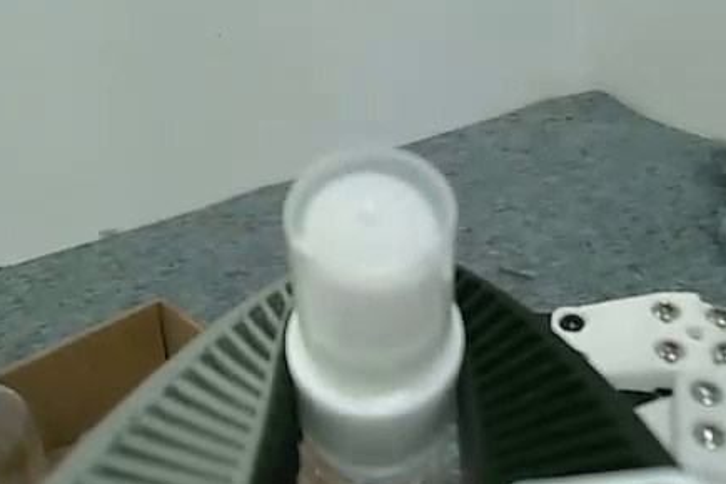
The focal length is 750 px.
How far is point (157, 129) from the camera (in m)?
0.55
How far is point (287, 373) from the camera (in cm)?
10.9
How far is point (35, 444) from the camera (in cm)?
26.8
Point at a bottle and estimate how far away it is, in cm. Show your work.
Location: (376, 322)
Endpoints: (285, 345), (462, 336)
Size in pixels = √((462 - 285)² + (345 - 336)²) = 177 px
Real size ≈ 2.6 cm
Depth = focal length × real size / size in pixels = 750 × 2.6 / 177 = 11.0 cm
